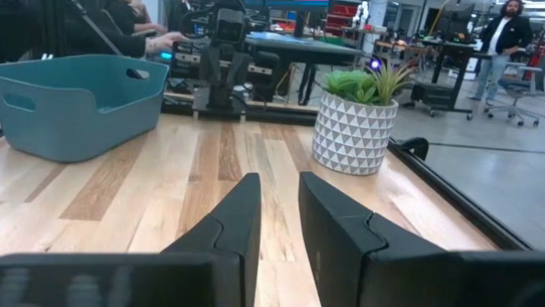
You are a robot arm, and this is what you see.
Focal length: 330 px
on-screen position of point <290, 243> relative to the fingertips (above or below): below
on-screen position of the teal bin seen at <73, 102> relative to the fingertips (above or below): above
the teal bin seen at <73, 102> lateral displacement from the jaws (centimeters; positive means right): -24.8
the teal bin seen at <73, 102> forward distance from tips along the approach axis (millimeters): 327
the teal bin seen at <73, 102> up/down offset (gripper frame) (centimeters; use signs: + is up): -6.6
